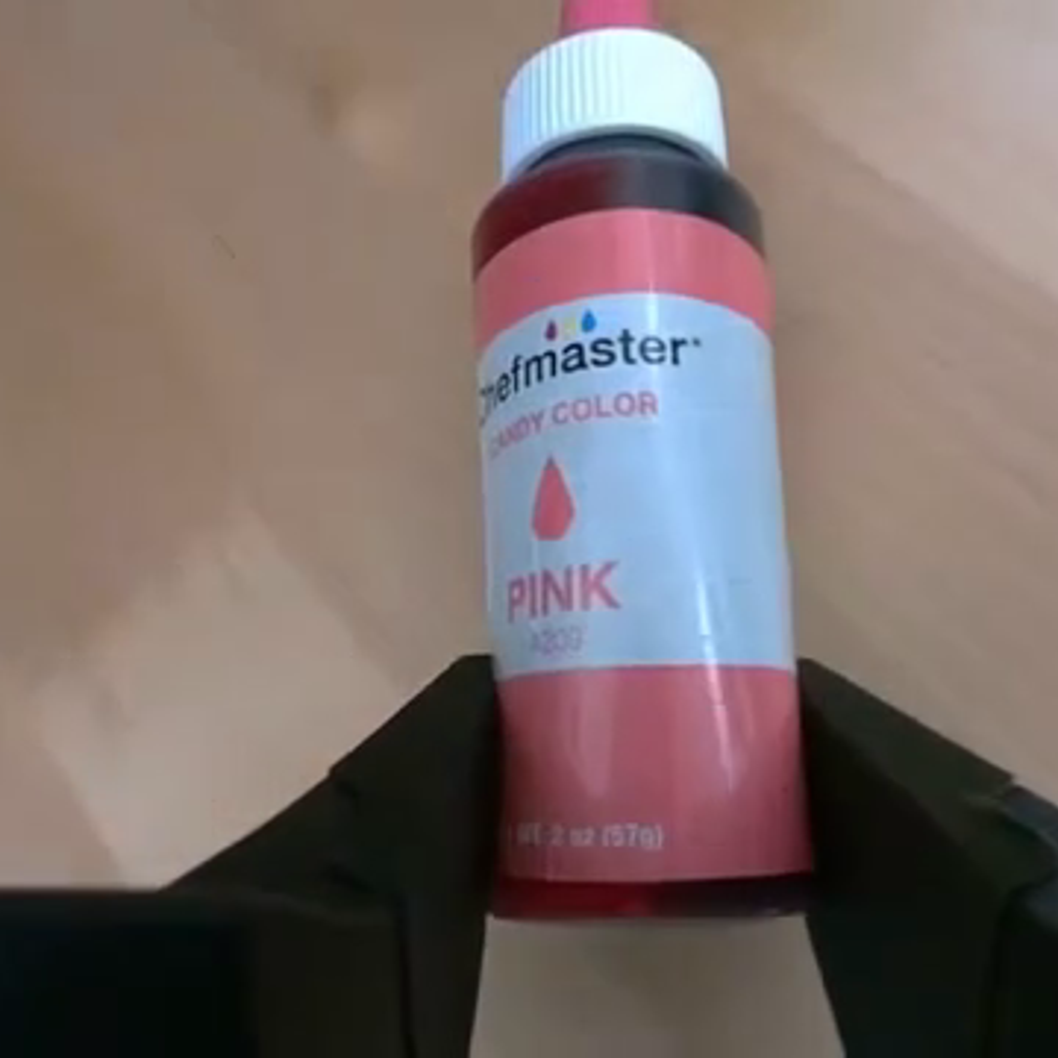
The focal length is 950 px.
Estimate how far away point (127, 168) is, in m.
0.156
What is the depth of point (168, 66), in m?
0.159
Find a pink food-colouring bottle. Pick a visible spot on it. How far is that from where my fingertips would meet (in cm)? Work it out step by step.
Where the fingertips would meet: pixel (637, 705), depth ≈ 11.0 cm
Pink food-colouring bottle: pixel (630, 501), depth ≈ 8.8 cm
Forward = object depth − fingertip depth = 8.8 − 11.0 = -2.2 cm
Right of the fingertips ≈ -0.3 cm
Down from the fingertips ≈ -2.3 cm
Distance = √(forward² + right² + down²) = √((-2.2)² + (-0.3)² + (-2.3)²) = 3.2 cm
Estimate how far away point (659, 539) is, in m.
0.088
